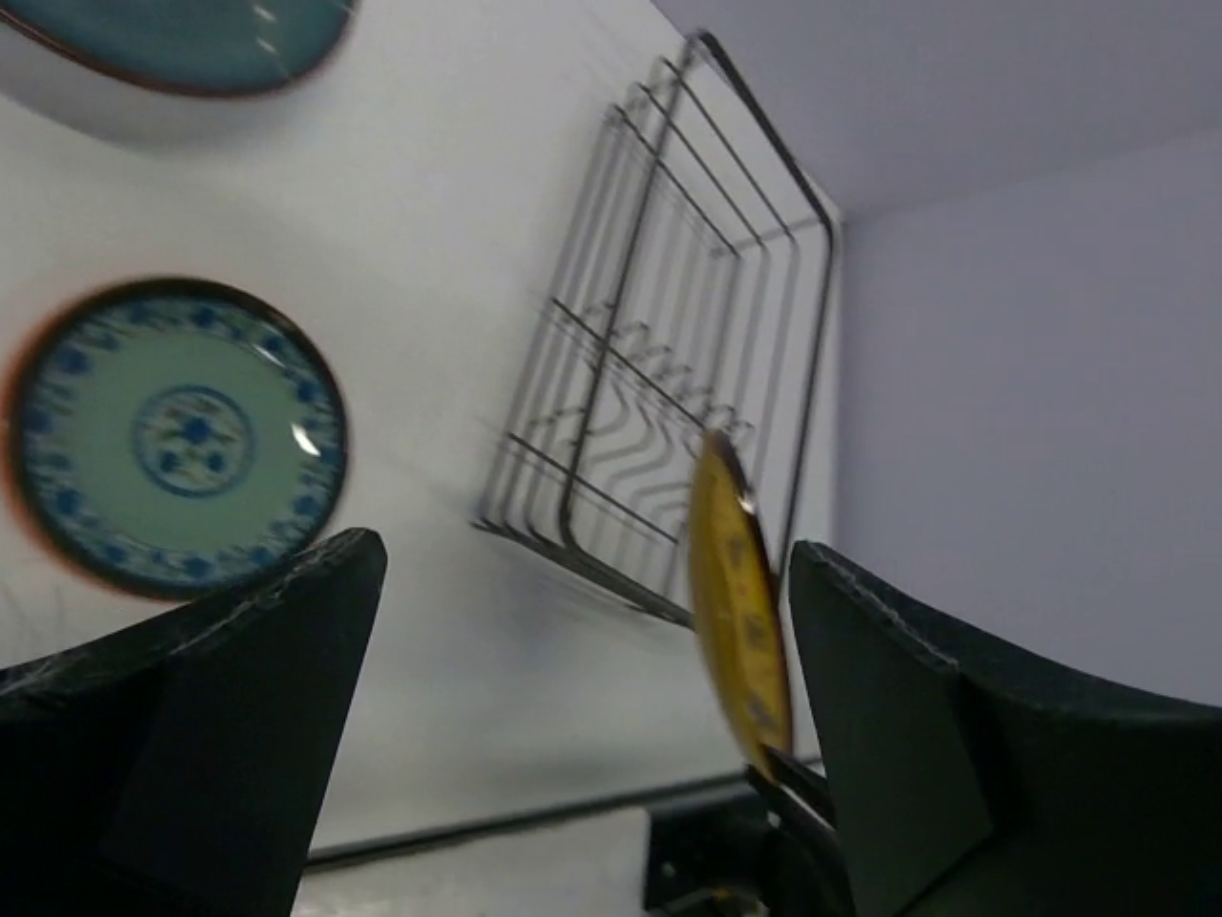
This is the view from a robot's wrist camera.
1. Sanity check: how long is the yellow plate at column 736, row 616 really?
138 millimeters.
2. What's the distance from my viewpoint to the yellow plate at column 736, row 616?
288 millimeters.
